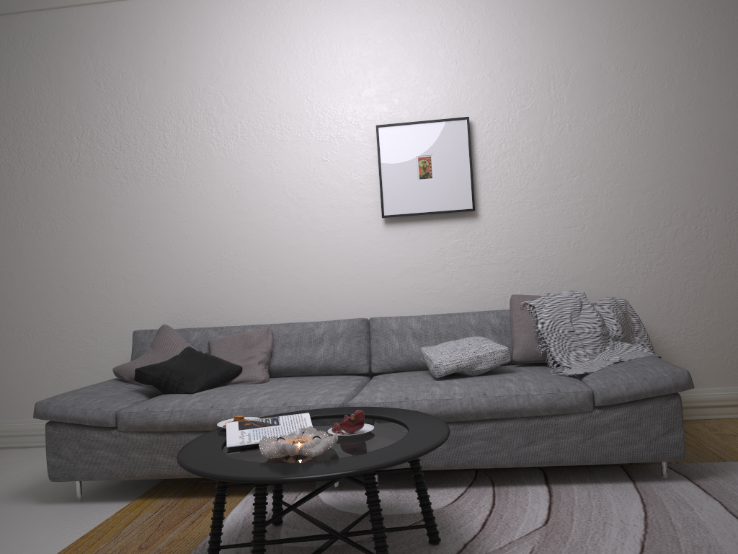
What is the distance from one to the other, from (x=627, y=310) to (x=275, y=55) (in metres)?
2.67

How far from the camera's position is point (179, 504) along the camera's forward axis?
294cm

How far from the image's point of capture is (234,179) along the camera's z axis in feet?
13.6

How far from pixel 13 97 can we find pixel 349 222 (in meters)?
2.45

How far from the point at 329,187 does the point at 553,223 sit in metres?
1.42

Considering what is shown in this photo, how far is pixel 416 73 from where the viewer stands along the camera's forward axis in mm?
3993

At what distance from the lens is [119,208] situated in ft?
13.9

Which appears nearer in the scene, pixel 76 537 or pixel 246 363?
pixel 76 537

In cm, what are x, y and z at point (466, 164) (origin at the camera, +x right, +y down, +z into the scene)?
(44, -69, 390)

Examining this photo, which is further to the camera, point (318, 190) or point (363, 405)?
point (318, 190)

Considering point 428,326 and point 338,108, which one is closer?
point 428,326

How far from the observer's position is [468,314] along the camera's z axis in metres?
3.69

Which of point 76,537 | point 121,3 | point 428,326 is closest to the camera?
point 76,537

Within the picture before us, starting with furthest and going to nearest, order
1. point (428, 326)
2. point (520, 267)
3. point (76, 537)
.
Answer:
point (520, 267) > point (428, 326) > point (76, 537)

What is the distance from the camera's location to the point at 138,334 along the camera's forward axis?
12.8 feet

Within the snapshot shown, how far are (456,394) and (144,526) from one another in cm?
145

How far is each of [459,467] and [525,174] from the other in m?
1.90

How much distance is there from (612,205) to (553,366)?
1.20m

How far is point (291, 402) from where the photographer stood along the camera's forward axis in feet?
9.73

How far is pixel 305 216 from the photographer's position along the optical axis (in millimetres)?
4083

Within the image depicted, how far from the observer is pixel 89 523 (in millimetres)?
2815

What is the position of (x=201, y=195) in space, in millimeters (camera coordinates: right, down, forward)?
(-1258, -538, 4160)

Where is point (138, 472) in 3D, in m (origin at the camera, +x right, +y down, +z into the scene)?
(-1.21, 0.92, 3.01)
